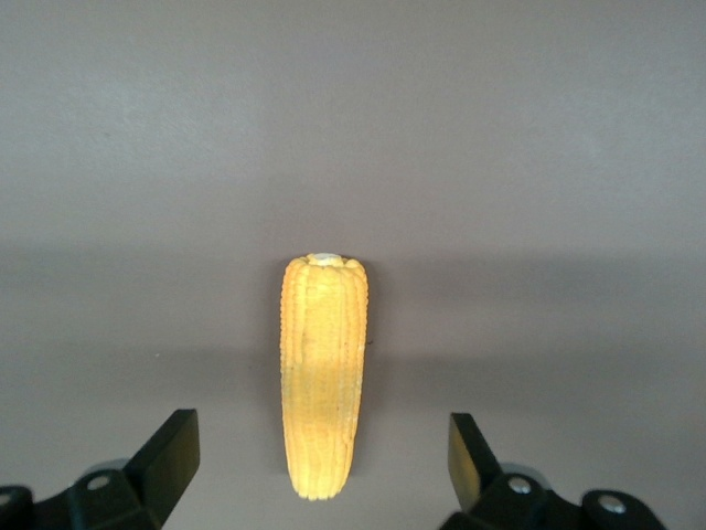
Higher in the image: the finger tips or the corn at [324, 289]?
The corn at [324, 289]

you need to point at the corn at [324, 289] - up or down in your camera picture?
Up

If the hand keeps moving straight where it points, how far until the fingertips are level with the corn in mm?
73 mm

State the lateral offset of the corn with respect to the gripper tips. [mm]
5 mm left

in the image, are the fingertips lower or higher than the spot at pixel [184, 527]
Higher

